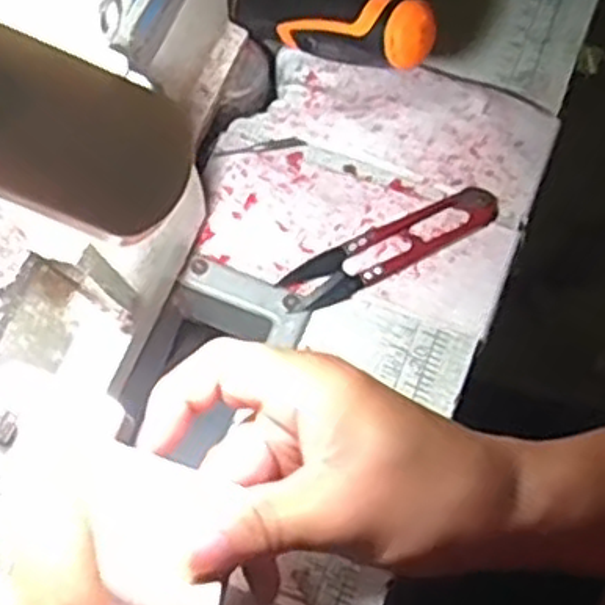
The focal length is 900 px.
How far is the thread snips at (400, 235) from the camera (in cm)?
40.6
